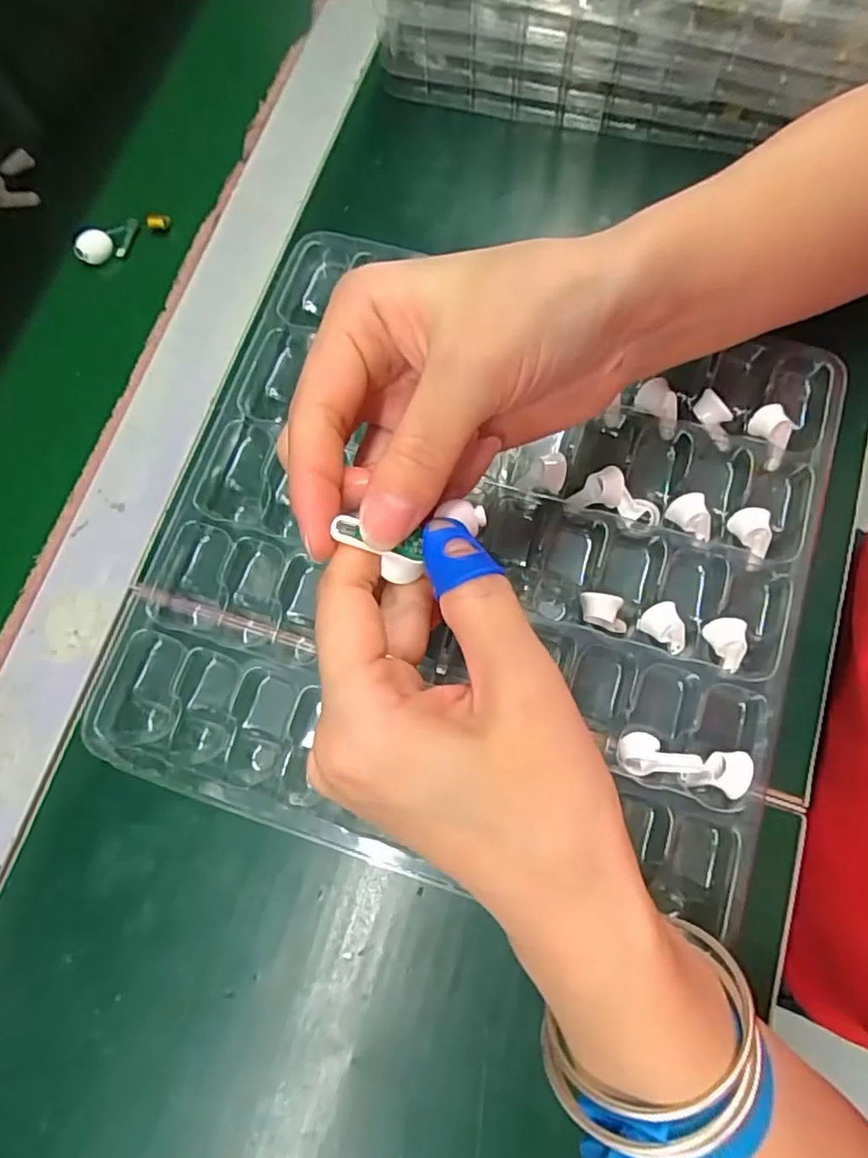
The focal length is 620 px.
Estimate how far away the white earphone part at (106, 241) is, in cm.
34.5
